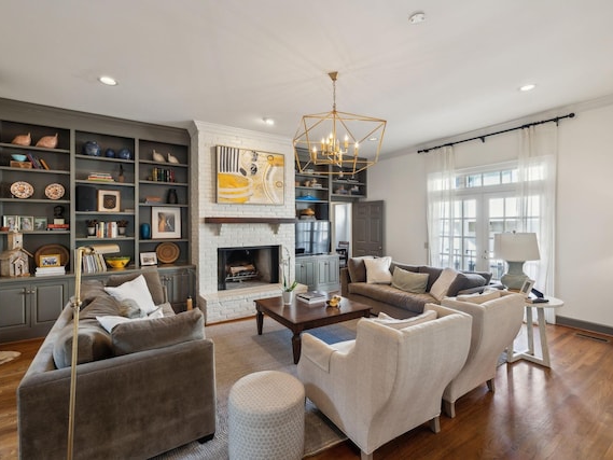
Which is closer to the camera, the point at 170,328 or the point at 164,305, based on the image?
the point at 170,328

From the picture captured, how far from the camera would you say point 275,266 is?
5.35 meters

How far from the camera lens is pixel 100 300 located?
2.63 m

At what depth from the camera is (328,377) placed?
1936 mm

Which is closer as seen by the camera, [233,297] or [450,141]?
[233,297]

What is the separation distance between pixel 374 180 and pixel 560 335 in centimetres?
424

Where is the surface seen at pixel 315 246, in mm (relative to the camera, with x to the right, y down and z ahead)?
(174, 338, 6279)

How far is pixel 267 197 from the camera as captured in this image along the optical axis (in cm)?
506

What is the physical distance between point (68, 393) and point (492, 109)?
16.7 ft

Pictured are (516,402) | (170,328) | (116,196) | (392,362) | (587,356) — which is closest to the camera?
(392,362)

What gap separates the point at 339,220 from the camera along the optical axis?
23.5 ft

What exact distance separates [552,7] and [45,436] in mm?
3988

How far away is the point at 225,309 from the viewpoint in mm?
4395

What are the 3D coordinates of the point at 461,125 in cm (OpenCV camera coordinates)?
(241, -163, 471)

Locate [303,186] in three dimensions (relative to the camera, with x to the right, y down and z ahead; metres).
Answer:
(-0.07, -0.91, 6.35)

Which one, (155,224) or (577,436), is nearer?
(577,436)

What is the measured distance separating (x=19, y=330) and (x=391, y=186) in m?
6.29

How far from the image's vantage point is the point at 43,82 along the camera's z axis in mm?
3168

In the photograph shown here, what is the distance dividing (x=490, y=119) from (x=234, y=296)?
459 centimetres

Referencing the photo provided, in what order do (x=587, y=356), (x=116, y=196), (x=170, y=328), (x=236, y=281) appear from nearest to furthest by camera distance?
(x=170, y=328) < (x=587, y=356) < (x=116, y=196) < (x=236, y=281)

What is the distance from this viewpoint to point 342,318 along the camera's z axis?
3203 millimetres

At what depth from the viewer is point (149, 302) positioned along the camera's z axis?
3080mm

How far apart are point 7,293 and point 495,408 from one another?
5.07m
